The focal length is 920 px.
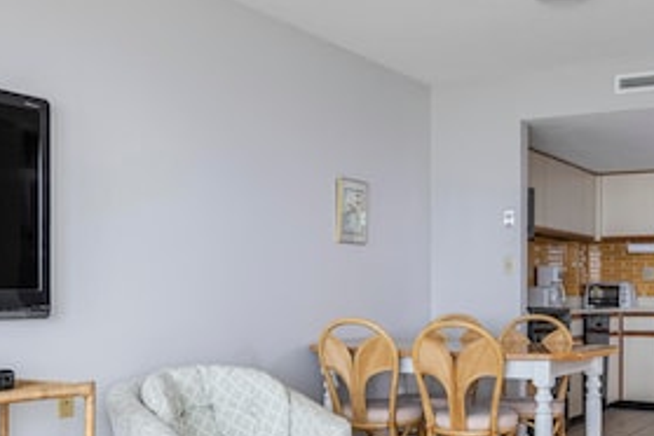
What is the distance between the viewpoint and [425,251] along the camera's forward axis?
6.09 meters

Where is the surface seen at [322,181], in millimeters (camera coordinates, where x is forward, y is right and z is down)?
(5151, -17, -193)

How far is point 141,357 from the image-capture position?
157 inches

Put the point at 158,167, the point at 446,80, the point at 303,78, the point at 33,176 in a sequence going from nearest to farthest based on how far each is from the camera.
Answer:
1. the point at 33,176
2. the point at 158,167
3. the point at 303,78
4. the point at 446,80

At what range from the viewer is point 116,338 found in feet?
12.7

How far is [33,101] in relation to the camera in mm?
3533

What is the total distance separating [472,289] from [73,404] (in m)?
3.00

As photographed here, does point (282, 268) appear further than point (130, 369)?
Yes

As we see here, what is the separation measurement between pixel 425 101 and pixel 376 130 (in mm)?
670

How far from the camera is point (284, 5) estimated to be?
4.68m

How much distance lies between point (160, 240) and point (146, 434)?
1.08 m

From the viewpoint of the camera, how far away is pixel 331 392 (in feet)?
15.2

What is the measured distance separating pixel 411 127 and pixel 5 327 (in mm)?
3244

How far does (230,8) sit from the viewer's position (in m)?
4.62

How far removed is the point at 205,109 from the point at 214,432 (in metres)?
1.52

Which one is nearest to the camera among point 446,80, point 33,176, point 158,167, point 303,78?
point 33,176

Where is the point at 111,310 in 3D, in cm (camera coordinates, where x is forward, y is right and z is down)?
(386, -87, 39)

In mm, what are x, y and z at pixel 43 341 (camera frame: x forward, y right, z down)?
(3582, -1064, 473)

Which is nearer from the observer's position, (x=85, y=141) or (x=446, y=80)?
(x=85, y=141)

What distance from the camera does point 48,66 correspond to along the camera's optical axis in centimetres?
371

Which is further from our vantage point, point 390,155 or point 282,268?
point 390,155

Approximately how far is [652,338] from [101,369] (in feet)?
19.1

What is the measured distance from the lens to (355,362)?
4.51 m
